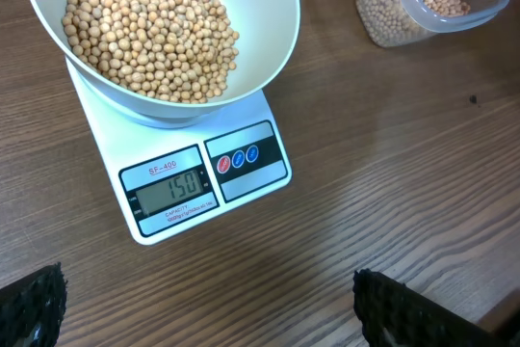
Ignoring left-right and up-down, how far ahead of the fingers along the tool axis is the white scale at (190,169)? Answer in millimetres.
161 mm

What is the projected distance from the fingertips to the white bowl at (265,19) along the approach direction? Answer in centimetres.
19.6 cm

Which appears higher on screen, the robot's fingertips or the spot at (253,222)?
the spot at (253,222)

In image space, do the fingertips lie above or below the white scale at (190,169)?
below

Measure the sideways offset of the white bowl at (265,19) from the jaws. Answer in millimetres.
right by 37 mm

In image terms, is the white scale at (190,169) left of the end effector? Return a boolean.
true

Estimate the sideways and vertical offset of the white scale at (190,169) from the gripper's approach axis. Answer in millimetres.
left by 22 mm, down by 37 mm

